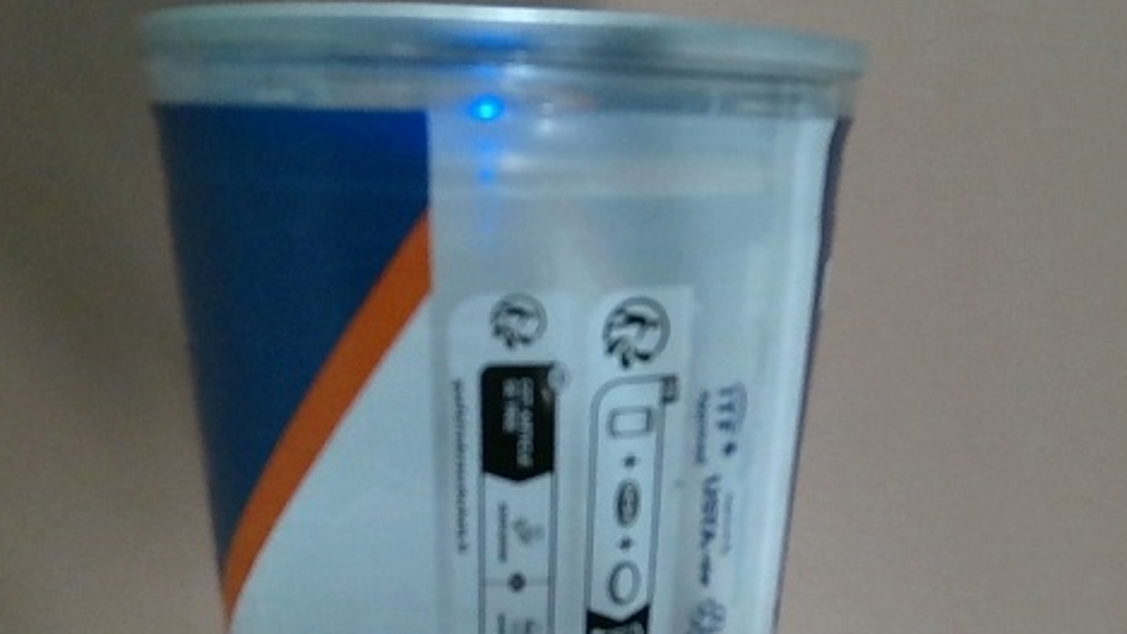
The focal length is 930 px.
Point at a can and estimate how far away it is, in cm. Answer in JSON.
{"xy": [505, 248], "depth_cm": 8.3}
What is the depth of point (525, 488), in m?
0.089
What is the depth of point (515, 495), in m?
0.089
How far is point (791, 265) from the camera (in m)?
0.106
